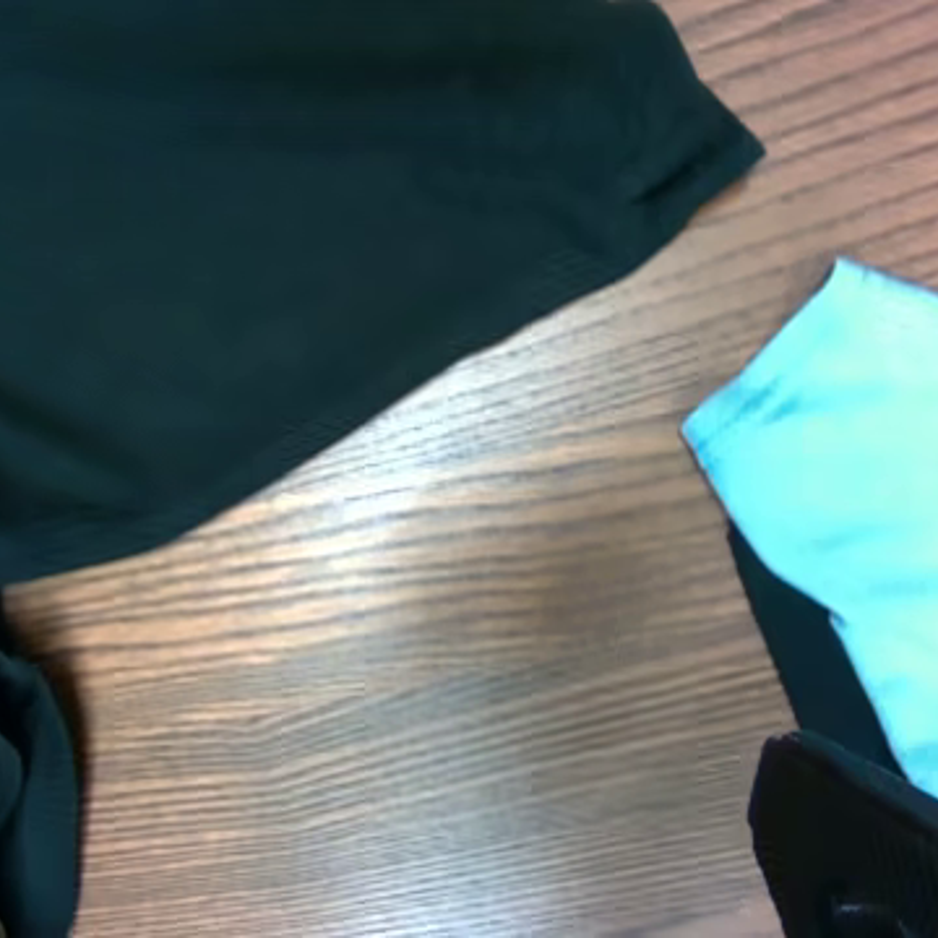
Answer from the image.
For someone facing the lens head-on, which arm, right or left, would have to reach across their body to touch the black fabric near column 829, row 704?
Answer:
right
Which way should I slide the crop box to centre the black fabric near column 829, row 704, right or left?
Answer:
right
